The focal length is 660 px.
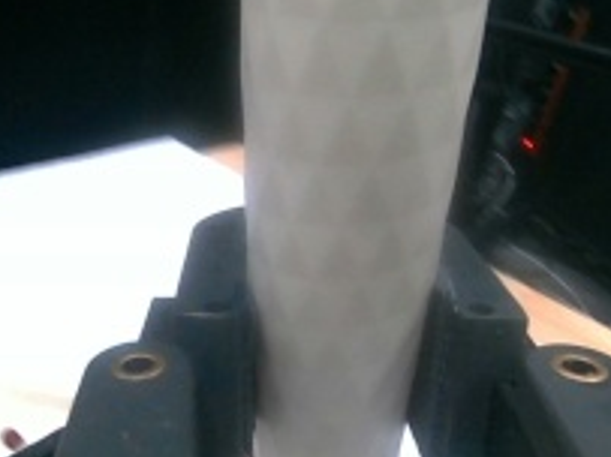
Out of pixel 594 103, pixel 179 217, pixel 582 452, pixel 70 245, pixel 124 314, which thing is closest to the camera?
pixel 582 452

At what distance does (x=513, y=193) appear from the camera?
1.991 meters

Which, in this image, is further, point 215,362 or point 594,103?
point 594,103

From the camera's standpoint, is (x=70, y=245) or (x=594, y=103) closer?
(x=70, y=245)

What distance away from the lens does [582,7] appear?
186.2 centimetres

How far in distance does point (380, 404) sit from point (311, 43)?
0.153 feet

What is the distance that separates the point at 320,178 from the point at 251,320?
2.4cm

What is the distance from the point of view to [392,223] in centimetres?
7.0

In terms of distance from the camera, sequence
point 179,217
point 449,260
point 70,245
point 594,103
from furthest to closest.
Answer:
point 594,103 → point 179,217 → point 70,245 → point 449,260

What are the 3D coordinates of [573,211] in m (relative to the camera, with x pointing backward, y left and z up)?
(-1.909, -0.759, 0.046)

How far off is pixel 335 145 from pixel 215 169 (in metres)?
0.521

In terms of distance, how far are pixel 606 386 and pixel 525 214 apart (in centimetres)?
207.7

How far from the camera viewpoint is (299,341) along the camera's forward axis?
78 mm

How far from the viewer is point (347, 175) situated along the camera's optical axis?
0.219 ft

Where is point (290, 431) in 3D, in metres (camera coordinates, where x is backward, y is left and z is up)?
(-0.085, 0.002, -0.027)

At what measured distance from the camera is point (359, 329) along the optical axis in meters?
0.076

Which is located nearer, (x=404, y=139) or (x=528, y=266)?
(x=404, y=139)

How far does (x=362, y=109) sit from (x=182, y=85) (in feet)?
4.621

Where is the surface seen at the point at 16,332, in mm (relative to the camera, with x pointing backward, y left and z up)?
(-345, 157, -57)

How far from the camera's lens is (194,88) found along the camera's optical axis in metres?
1.457

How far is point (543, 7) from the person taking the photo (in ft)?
6.097

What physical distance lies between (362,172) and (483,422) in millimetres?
36

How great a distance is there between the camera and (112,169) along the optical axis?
542mm
